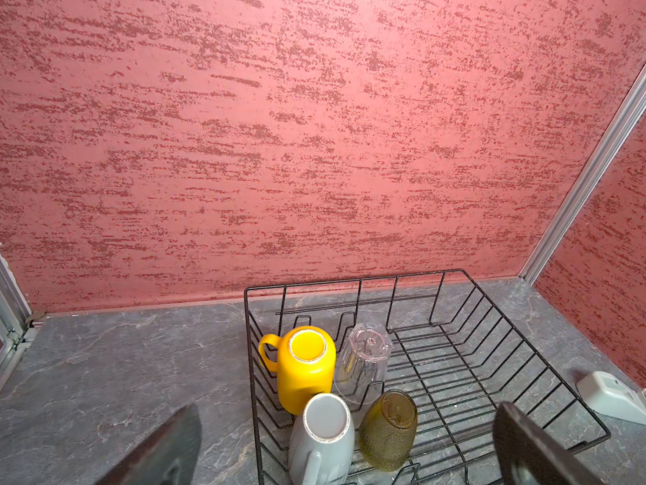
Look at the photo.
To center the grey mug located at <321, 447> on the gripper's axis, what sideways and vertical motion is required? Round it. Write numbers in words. three centimetres to the left, then twenty-two centimetres down
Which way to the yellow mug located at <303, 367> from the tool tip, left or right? left
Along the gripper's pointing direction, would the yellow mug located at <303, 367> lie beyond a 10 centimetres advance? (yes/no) yes
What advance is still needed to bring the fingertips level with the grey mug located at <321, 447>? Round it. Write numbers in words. twelve centimetres
